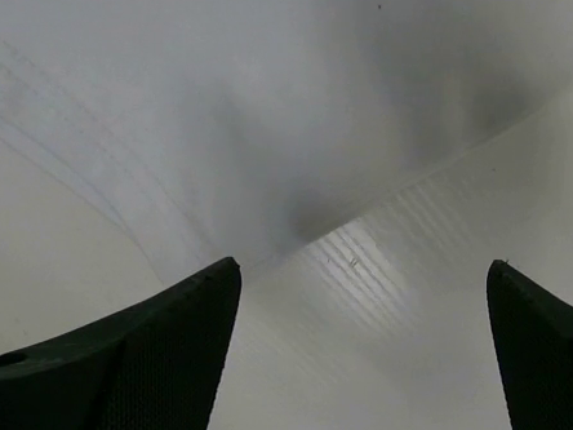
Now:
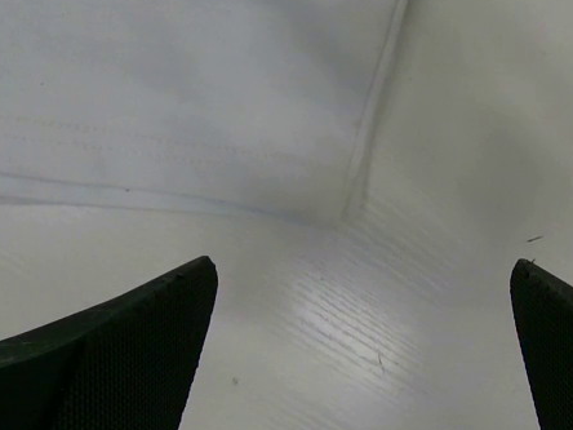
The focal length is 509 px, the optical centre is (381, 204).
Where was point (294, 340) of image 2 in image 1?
[438, 230]
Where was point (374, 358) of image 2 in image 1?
hidden
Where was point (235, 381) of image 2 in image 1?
[356, 260]
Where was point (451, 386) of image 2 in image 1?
out of view
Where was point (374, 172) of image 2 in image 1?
out of view
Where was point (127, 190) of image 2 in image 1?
out of view
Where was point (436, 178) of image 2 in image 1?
out of view
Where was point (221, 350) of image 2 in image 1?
[354, 221]
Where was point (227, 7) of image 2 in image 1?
out of view
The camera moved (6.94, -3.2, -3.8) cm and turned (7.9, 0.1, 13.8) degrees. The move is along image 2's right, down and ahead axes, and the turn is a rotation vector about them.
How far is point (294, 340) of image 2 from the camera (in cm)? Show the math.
Same point in image 1: (438, 230)
Lens distortion: small
Corrected for the turn = (438, 230) rotated by (-7.9, -0.1, -13.8) degrees = (451, 286)
Disparity in x = 451 − 294 = 157 px
Pixels from centre = 451 − 381 = 70 px
Depth = (focal length × move right − pixels from centre × move ahead) ÷ disparity = (509 × 6.94 − 70 × (-3.8)) ÷ 157 = (3532.46 − (-266)) ÷ 157 = 3798.46 ÷ 157 = 24.2 cm
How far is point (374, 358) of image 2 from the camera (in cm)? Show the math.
Same point in image 1: hidden, so can't triangulate
Estimated depth ≈ 25.3 cm
